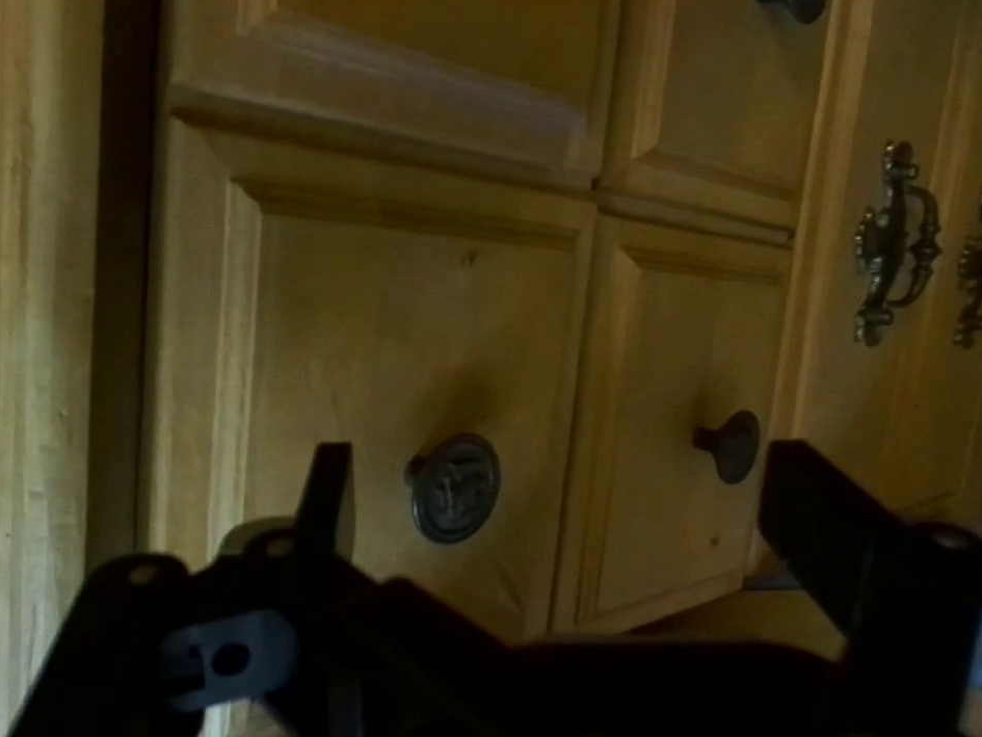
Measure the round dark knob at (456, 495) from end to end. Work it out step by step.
Physical size ~ 2.9 cm
Edge pixels: (445, 439), (465, 539)
Size in pixels = sqrt((465 - 445)**2 + (539 - 439)**2) = 102 px
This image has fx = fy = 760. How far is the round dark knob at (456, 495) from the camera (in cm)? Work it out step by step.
Distance = focal length * physical size / size in pixels = 760 * 2.9 / 102 = 21.6 cm
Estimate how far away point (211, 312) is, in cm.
18.0
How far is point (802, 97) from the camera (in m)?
0.341
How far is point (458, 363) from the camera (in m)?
0.228
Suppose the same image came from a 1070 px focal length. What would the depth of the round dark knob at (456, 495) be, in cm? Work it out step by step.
Distance = focal length * physical size / size in pixels = 1070 * 2.9 / 102 = 30.4 cm
